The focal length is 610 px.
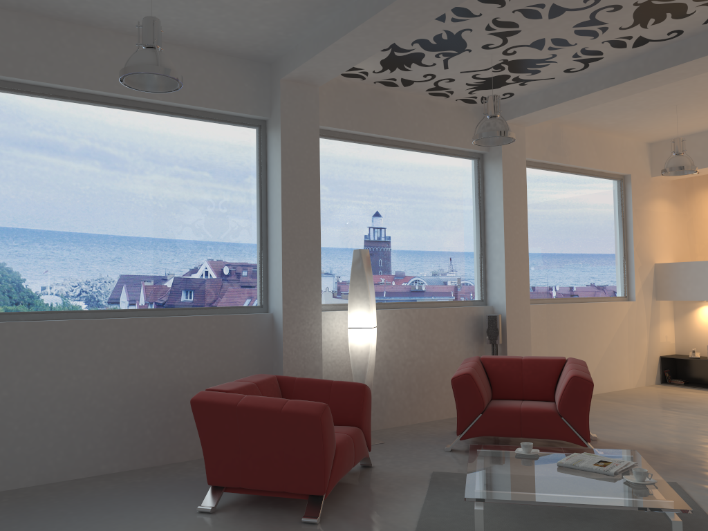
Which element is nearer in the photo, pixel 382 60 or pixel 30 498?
pixel 30 498

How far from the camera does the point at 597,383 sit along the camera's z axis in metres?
8.08

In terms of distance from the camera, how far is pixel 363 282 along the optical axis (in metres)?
5.61

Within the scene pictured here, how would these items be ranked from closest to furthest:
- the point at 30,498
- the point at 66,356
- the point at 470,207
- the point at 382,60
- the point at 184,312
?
the point at 30,498 < the point at 66,356 < the point at 184,312 < the point at 382,60 < the point at 470,207

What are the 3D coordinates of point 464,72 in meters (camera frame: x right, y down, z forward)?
(1.07, -1.88, 5.96)

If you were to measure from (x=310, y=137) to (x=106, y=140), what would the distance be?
174 cm

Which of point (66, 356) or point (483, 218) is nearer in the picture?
point (66, 356)

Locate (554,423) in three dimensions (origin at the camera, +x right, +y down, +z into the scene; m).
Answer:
(1.64, 1.29, 4.99)

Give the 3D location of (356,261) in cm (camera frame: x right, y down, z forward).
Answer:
(2, -4, 568)

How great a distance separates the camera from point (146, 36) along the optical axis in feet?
12.5

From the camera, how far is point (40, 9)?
4528 mm

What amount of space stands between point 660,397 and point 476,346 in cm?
274

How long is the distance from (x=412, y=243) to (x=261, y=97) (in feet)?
7.34

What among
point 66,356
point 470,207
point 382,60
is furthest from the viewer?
point 470,207

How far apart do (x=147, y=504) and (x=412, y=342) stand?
319 cm

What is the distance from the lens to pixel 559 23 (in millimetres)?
4909

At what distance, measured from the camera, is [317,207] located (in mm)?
5655

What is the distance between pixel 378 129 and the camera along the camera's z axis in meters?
6.33

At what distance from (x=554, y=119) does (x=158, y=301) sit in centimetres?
529

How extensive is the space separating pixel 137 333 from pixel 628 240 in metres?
6.86

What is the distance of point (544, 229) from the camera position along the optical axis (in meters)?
7.84

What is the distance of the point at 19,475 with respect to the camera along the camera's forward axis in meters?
4.43
